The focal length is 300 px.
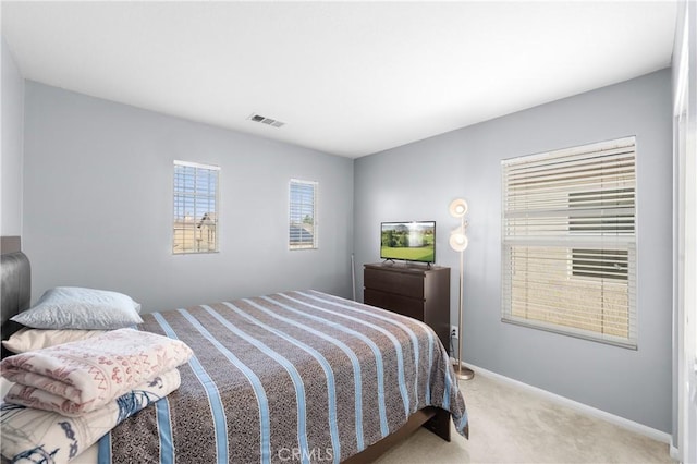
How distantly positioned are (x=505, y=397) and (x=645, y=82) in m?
2.76

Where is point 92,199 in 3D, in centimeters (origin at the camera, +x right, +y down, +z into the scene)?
(-233, -29, 273)

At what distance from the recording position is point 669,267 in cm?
214

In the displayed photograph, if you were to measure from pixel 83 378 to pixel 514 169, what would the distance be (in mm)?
3446

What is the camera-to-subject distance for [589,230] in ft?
8.36

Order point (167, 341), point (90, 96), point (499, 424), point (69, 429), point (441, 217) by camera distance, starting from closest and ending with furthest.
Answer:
point (69, 429)
point (167, 341)
point (499, 424)
point (90, 96)
point (441, 217)

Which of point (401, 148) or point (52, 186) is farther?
point (401, 148)

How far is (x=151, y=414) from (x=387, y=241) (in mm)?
3153

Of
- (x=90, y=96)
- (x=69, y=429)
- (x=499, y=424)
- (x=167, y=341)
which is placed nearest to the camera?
(x=69, y=429)

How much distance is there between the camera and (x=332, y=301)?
2896mm

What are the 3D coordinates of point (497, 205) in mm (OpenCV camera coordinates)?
(1536, -276, 3109)

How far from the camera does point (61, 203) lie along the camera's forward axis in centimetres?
260

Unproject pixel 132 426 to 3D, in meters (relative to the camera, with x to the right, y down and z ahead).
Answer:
(-0.79, 0.71, 1.10)

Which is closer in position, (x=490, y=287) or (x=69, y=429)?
(x=69, y=429)

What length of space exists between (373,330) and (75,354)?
60.0 inches

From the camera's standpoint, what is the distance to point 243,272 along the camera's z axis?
3.66m

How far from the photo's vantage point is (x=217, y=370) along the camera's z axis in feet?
4.85

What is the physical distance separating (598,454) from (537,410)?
0.52 m

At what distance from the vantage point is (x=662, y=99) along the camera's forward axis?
218cm

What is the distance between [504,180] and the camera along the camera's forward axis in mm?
3084

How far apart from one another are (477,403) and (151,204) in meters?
3.59

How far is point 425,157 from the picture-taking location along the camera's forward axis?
381 centimetres

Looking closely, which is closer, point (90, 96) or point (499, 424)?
point (499, 424)
